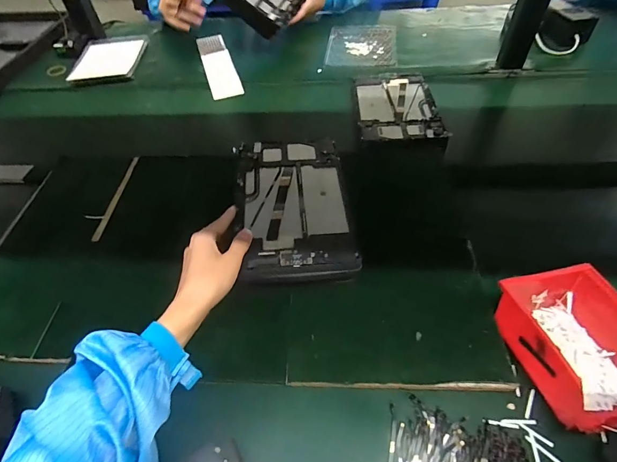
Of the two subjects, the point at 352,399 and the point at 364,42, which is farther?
the point at 364,42

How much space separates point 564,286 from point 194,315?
1.342 ft

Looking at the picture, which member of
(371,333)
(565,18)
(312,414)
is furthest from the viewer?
(565,18)

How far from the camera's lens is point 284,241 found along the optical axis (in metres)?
0.443

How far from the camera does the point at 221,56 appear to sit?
2.940 feet

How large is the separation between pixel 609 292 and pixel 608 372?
0.081 metres

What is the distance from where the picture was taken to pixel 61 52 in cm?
95.2

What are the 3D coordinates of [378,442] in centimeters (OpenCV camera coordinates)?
(6.8, 20.7, 35.7)

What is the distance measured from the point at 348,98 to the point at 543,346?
0.620m

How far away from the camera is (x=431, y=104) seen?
706 millimetres

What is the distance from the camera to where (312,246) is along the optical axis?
0.438m

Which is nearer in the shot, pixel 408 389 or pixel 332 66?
pixel 408 389

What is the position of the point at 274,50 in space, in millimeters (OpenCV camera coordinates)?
(-121, -639, 1281)

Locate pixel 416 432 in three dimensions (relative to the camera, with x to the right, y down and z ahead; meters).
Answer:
(0.106, 0.200, 0.363)

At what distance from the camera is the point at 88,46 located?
0.956 metres

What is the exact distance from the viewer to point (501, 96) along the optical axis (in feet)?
2.746

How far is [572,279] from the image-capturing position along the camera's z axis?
41.5 cm

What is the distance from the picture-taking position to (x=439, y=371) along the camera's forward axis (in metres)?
0.391

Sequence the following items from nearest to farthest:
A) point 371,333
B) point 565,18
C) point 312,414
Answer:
point 312,414
point 371,333
point 565,18

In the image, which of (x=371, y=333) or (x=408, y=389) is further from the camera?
(x=371, y=333)

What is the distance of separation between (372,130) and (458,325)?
38.4 cm

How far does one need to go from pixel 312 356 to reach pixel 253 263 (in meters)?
0.125

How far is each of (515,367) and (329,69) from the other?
706 millimetres
